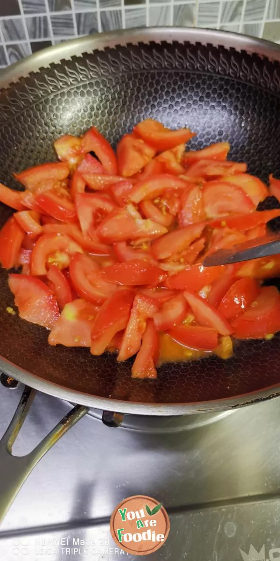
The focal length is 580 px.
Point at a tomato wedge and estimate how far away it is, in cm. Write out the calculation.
Location: (136, 326)
Edges: (120, 361), (147, 297)
Size in the image = √((147 − 120)² + (361 − 297)²) = 69 px
Real size ≈ 6.0 cm
Distance from the camera = focal length × real size ÷ size in the image = 580 × 6.0 ÷ 69 = 50.4 cm
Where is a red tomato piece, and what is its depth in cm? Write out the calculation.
Location: (111, 320)
Edges: (92, 354), (128, 290)
Size in the image = √((128 − 92)² + (354 − 290)²) = 73 px
Real size ≈ 6.2 cm
Distance from the camera = focal length × real size ÷ size in the image = 580 × 6.2 ÷ 73 = 49.3 cm
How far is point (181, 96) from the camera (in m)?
0.635
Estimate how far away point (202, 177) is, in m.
0.598
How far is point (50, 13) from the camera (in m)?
0.618
